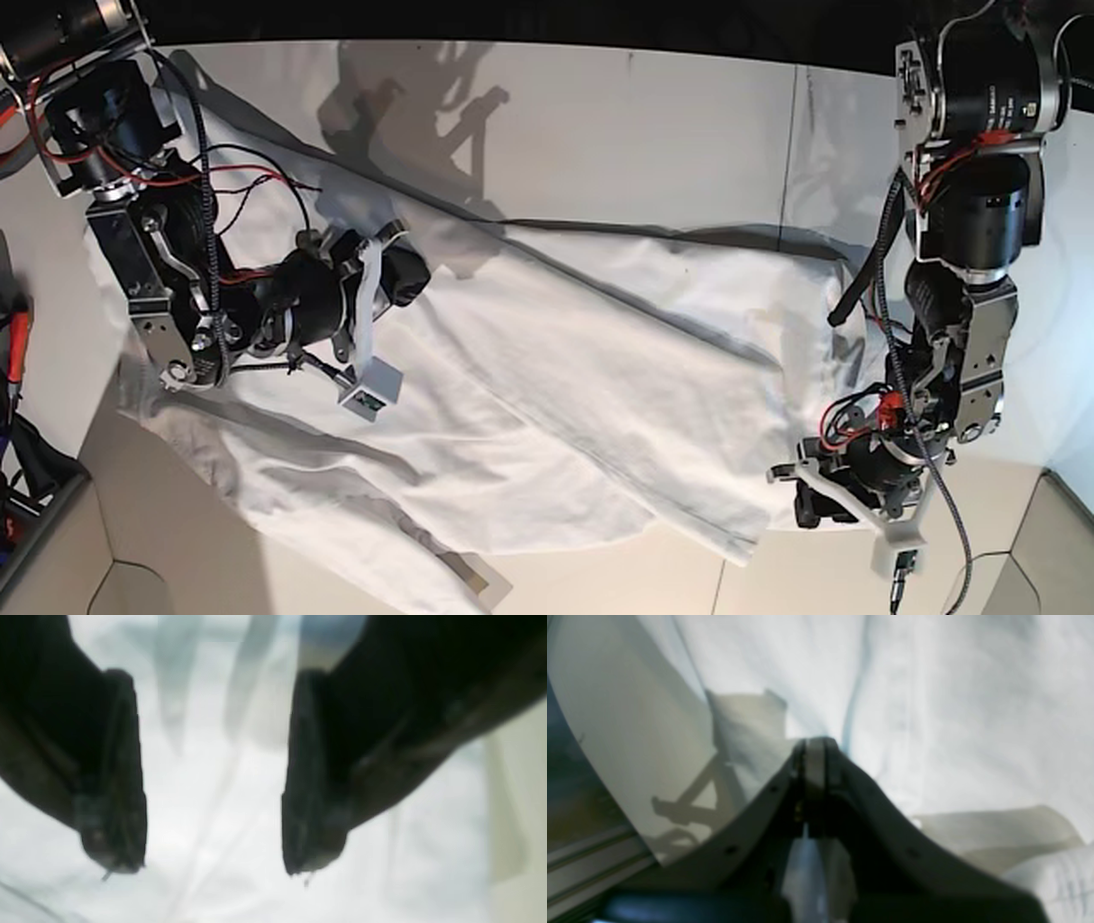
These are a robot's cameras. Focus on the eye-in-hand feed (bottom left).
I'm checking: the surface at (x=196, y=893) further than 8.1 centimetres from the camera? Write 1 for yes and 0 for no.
1
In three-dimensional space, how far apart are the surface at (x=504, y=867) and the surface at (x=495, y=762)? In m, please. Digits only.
0.041
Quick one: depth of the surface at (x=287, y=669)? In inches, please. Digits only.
6.7
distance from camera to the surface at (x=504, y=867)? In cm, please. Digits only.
19.0
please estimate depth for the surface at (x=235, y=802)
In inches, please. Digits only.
7.2
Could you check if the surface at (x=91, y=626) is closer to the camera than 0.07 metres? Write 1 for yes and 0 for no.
0
